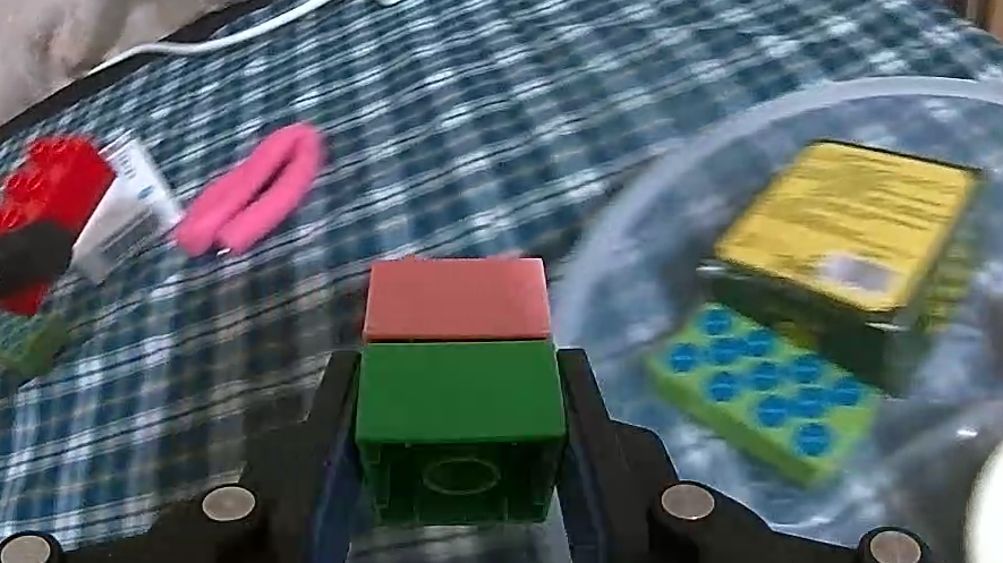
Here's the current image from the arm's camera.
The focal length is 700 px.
would the yellow-lidded box seen at (847, 231) travel farther from the camera or closer to it on its way to the green block seen at (458, 446)?
Answer: closer
Direction check: does moving the yellow-lidded box seen at (847, 231) to the green block seen at (458, 446) mean going left or right in the image?
Answer: left
left or right: which way does the yellow-lidded box seen at (847, 231) go to reach the pink block seen at (458, 299)?
Answer: left
Compared with the pink block seen at (458, 299), is the green block seen at (458, 446) down or up in the picture?
Answer: down
